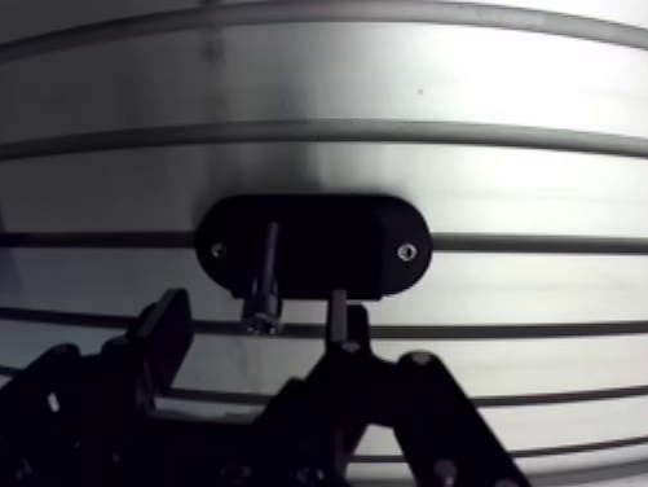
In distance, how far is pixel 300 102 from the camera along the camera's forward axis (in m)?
0.20

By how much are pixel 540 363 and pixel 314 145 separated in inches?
6.51

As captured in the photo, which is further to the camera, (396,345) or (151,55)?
(396,345)

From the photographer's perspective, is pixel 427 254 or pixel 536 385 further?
pixel 536 385

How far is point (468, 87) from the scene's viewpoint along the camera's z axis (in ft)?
0.61

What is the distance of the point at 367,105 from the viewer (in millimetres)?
193

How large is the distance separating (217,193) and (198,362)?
0.10m

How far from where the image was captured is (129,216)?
0.735ft

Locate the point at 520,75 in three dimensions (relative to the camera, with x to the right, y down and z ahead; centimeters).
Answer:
(7.9, -6.9, 18.2)

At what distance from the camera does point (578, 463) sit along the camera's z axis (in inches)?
11.13

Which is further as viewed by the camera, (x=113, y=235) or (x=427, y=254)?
(x=113, y=235)

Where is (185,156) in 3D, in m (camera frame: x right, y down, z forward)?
(-0.061, -0.038, 0.209)

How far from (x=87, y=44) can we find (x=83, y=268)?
4.53 inches

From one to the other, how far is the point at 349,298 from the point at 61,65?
6.69 inches

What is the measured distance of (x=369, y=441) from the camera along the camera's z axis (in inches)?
10.90

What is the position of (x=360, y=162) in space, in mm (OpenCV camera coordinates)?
(15, -34, 205)

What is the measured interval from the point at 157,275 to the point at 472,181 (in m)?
0.16

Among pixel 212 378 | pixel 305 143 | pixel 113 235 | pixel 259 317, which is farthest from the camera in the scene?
pixel 212 378

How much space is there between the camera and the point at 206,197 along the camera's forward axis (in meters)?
0.22

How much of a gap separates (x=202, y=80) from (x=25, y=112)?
9.5 cm

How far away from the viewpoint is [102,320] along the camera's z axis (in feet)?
0.85

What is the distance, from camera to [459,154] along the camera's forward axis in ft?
0.66

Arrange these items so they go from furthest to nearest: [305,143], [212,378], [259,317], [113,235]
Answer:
[212,378] → [113,235] → [305,143] → [259,317]
